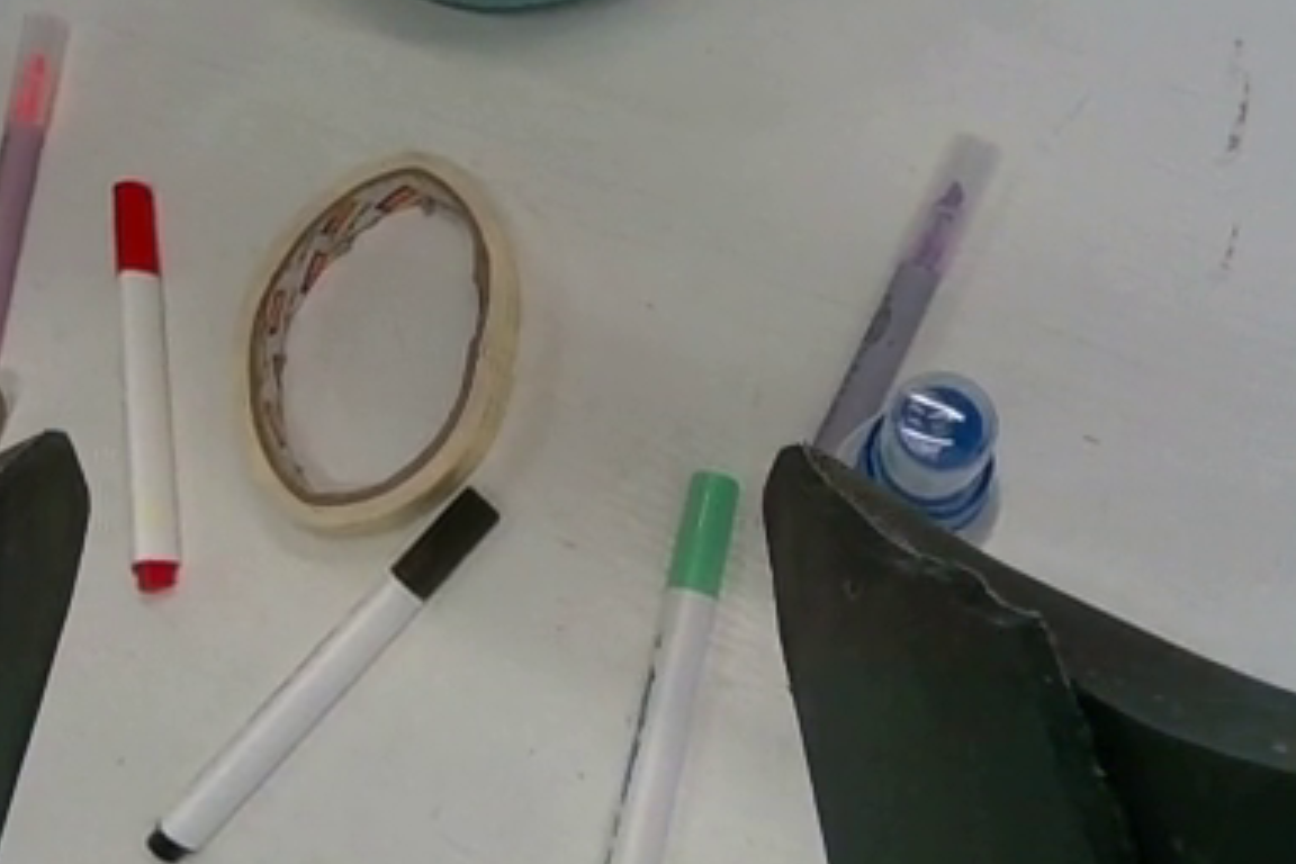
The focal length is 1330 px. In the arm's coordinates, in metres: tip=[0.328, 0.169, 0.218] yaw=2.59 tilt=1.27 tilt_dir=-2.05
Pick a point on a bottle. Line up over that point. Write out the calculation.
Bottle: at (929, 443)
Where the gripper would land: (627, 683)
Error right in the picture ≈ 0.064 m
Error up in the picture ≈ 0.020 m
Picture right, in the arm's axes = (cos(yaw), sin(yaw)) = (cos(2.59), sin(2.59)) = (-0.852, 0.524)
Picture up, in the arm's axes = (-sin(yaw), cos(yaw)) = (-0.524, -0.852)
Move = error right · picture right + error up · picture up = 0.064 · (-0.852, 0.524) + 0.020 · (-0.524, -0.852) = (-0.065, 0.016) m
Target = tip + move = (0.328, 0.169) + (-0.065, 0.016) = (0.263, 0.185) m
Distance to move = √((-0.065)² + 0.016²) = 0.067 m
Lined up already (within 0.02 m)? 0.067 ≥ 0.02, so no
